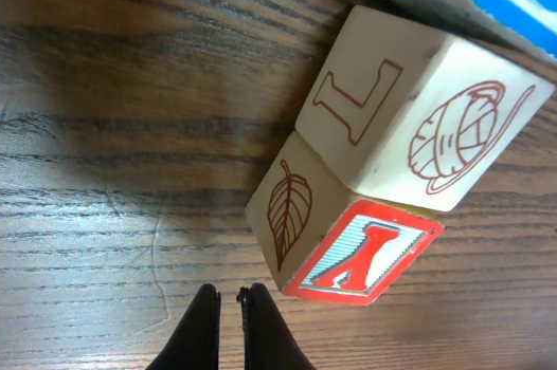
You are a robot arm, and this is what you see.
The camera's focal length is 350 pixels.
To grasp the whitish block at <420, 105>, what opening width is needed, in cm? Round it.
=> That'd be about 4 centimeters.
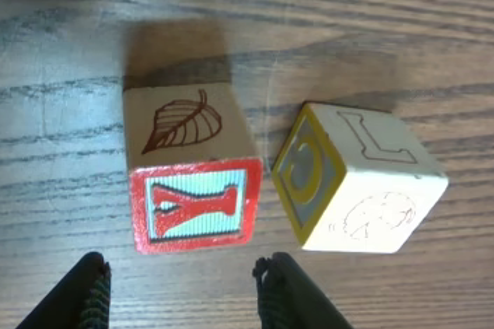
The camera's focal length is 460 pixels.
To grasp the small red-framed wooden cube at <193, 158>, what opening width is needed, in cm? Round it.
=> That'd be about 3 centimeters.
